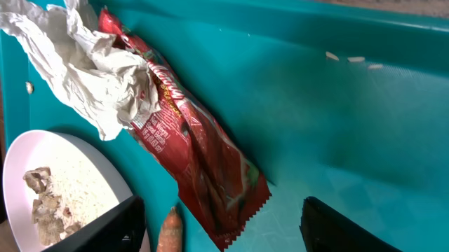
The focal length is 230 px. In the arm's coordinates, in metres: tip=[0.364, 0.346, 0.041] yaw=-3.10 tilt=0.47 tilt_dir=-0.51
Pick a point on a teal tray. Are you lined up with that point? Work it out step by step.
Teal tray: at (337, 123)
Spot straight below the gripper: (242, 182)
Gap right in the picture ≈ 0.042 m
Gap up in the picture ≈ 0.032 m
Picture right, in the arm's axes = (cos(yaw), sin(yaw)) = (cos(-3.10), sin(-3.10)) = (-0.999, -0.042)
Picture up, in the arm's axes = (-sin(yaw), cos(yaw)) = (0.042, -0.999)
Move = gap right * picture right + gap up * picture up = 0.042 * (-0.999, -0.042) + 0.032 * (0.042, -0.999) = (-0.041, -0.034) m
Target = tip + move = (0.364, 0.346) + (-0.041, -0.034) = (0.323, 0.312) m
Length of the move = sqrt((-0.041)^2 + (-0.034)^2) = 0.053 m
Lined up (within 0.02 m)? 0.053 >= 0.02, so no
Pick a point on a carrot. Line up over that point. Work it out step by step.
Carrot: at (170, 234)
Spot straight below the gripper: (242, 182)
Gap right in the picture ≈ -0.052 m
Gap up in the picture ≈ -0.051 m
Picture right, in the arm's axes = (cos(yaw), sin(yaw)) = (cos(-3.10), sin(-3.10)) = (-0.999, -0.042)
Picture up, in the arm's axes = (-sin(yaw), cos(yaw)) = (0.042, -0.999)
Move = gap right * picture right + gap up * picture up = -0.052 * (-0.999, -0.042) + (-0.051) * (0.042, -0.999) = (0.050, 0.053) m
Target = tip + move = (0.364, 0.346) + (0.050, 0.053) = (0.414, 0.399) m
Length of the move = sqrt(0.050^2 + 0.053^2) = 0.073 m
Lined up to begin with (within 0.02 m)? 0.073 >= 0.02, so no
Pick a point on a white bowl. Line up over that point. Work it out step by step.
White bowl: at (33, 143)
Spot straight below the gripper: (242, 182)
Gap right in the picture ≈ -0.205 m
Gap up in the picture ≈ -0.004 m
Picture right, in the arm's axes = (cos(yaw), sin(yaw)) = (cos(-3.10), sin(-3.10)) = (-0.999, -0.042)
Picture up, in the arm's axes = (-sin(yaw), cos(yaw)) = (0.042, -0.999)
Move = gap right * picture right + gap up * picture up = -0.205 * (-0.999, -0.042) + (-0.004) * (0.042, -0.999) = (0.205, 0.013) m
Target = tip + move = (0.364, 0.346) + (0.205, 0.013) = (0.569, 0.359) m
Length of the move = sqrt(0.205^2 + 0.013^2) = 0.205 m
Lined up to begin with (within 0.02 m)? 0.205 >= 0.02, so no
